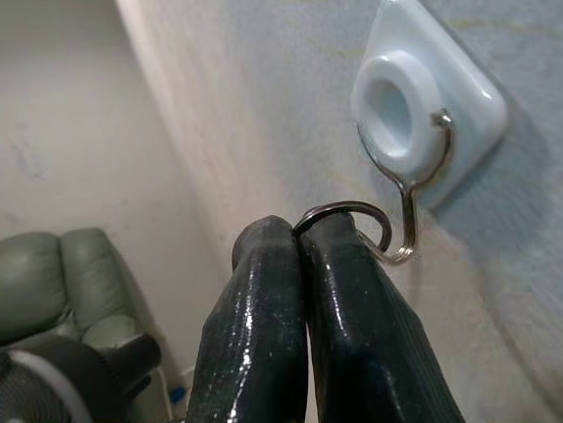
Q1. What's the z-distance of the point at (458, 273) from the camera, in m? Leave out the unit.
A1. 0.117

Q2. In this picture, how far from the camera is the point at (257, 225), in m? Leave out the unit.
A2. 0.094

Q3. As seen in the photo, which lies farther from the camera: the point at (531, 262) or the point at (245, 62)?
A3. point at (245, 62)

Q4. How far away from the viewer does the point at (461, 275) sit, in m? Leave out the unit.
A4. 0.116

